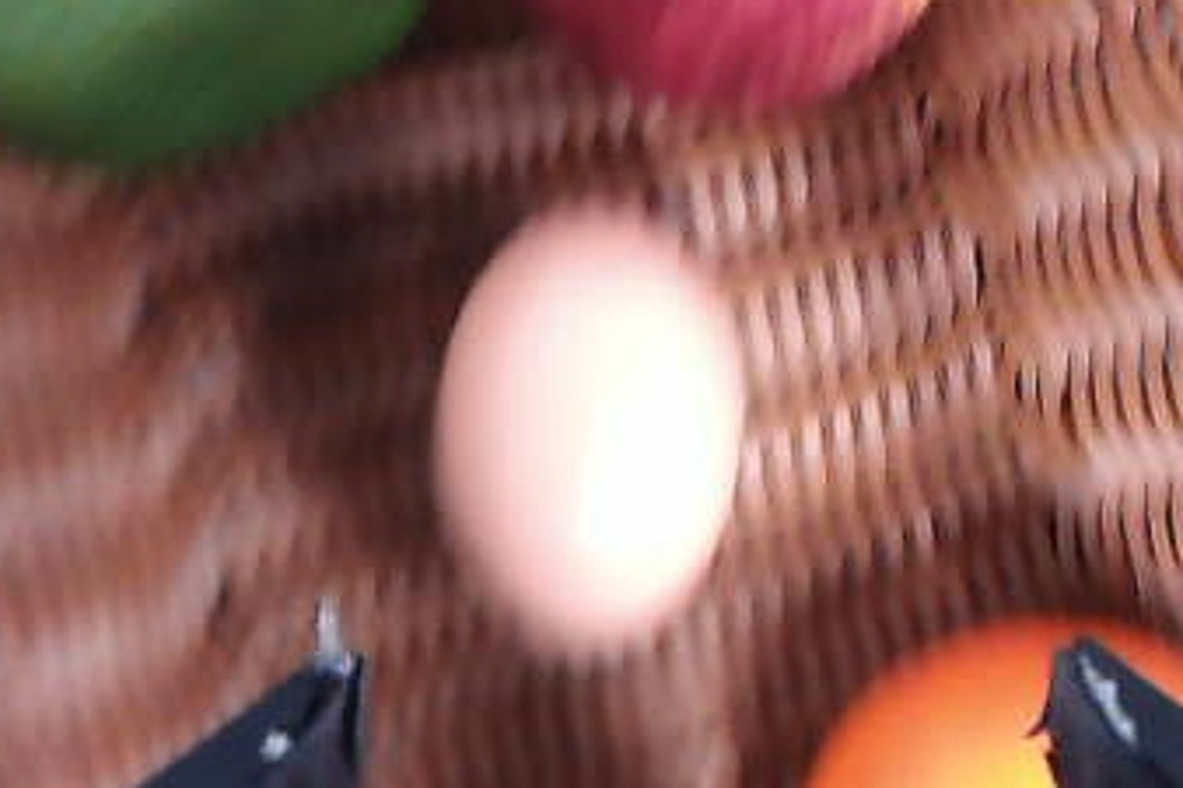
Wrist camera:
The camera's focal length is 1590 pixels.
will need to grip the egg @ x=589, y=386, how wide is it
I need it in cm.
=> I'd put it at 4.3 centimeters.
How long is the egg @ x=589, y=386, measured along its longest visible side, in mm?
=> 63 millimeters or so.
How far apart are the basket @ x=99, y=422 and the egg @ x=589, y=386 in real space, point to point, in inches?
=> About 3.0 inches, straight-line.
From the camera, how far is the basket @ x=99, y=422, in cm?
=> Roughly 23.2 centimeters.
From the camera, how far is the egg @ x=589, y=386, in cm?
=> 21.1 centimeters, roughly.
